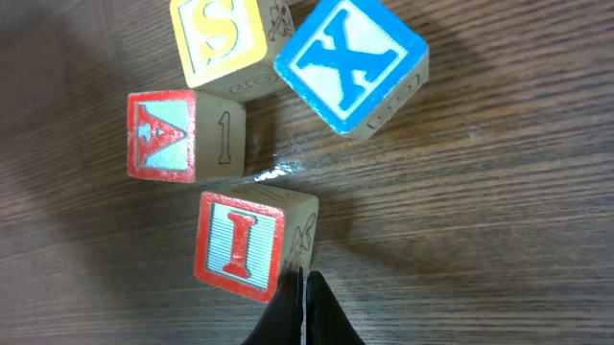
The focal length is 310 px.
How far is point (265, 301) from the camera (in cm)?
9.3
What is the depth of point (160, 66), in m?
0.138
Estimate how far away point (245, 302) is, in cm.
12.9
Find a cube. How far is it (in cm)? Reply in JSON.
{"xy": [256, 223], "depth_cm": 9.2}
